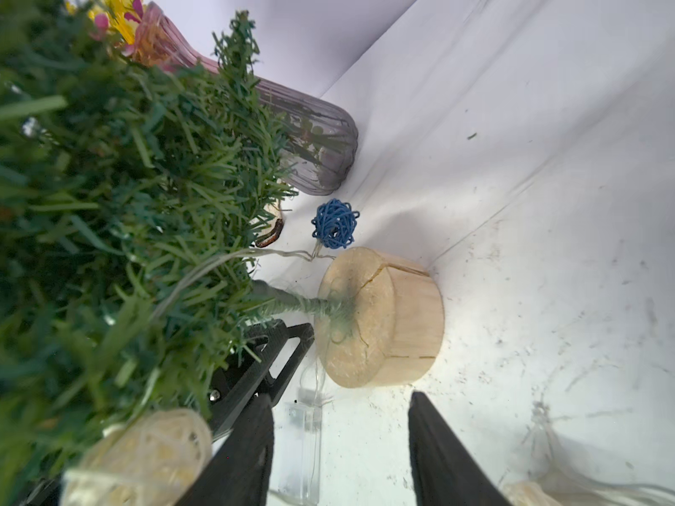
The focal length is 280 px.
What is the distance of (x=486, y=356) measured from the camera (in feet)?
0.573

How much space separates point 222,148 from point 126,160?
0.040m

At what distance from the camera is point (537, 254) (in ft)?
0.533

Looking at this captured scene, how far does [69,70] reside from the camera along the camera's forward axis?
0.259ft

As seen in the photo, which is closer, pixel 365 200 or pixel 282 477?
pixel 365 200

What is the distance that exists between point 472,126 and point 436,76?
0.073 meters

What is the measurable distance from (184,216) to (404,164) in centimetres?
20.8

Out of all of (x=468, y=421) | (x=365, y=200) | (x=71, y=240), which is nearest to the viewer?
(x=71, y=240)

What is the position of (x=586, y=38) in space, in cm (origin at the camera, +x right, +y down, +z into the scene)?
(14.5, -11.7, 16.3)

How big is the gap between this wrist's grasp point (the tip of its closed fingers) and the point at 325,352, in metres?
0.133

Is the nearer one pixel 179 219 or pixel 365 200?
pixel 179 219

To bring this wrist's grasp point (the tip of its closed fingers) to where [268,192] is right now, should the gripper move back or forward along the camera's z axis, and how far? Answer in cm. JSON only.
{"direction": "forward", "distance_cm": 6.8}

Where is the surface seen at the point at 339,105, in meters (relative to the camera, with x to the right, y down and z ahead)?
(0.002, -0.194, 0.395)

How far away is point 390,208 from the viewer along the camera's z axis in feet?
0.887

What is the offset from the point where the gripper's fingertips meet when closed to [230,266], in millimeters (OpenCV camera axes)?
(-48, -44, 29)

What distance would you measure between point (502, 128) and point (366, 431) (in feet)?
0.792

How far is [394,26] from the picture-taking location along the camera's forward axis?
325 mm

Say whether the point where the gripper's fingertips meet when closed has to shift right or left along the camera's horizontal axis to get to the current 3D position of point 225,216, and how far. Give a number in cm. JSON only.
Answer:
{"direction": "left", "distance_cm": 5.1}

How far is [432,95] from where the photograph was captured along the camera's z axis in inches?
10.04

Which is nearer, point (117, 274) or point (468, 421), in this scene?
point (117, 274)

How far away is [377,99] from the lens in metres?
0.324

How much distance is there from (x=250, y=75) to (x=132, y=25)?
0.152m

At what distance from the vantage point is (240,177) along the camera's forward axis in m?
0.139

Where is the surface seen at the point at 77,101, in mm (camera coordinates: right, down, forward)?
(-77, -42, 83)

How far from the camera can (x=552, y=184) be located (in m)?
0.163

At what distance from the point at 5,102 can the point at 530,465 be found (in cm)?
24.0

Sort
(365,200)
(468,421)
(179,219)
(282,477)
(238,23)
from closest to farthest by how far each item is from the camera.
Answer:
(179,219), (238,23), (468,421), (365,200), (282,477)
